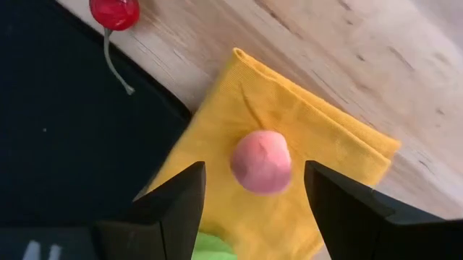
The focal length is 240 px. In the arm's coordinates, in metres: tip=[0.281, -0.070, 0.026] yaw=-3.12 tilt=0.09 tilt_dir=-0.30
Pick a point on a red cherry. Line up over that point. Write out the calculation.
Red cherry: at (114, 11)
Going straight down, the gripper lands at: (259, 168)
Error right in the picture ≈ -0.069 m
Error up in the picture ≈ 0.071 m
Picture right, in the arm's axes = (cos(yaw), sin(yaw)) = (cos(-3.12), sin(-3.12)) = (-1.000, -0.022)
Picture up, in the arm's axes = (-sin(yaw), cos(yaw)) = (0.022, -1.000)
Move = error right * picture right + error up * picture up = -0.069 * (-1.000, -0.022) + 0.071 * (0.022, -1.000) = (0.071, -0.069) m
Target = tip + move = (0.281, -0.070) + (0.071, -0.069) = (0.352, -0.139) m
Distance to move = sqrt(0.071^2 + (-0.069)^2) = 0.099 m
Lined up already (within 0.02 m)? 0.099 >= 0.02, so no
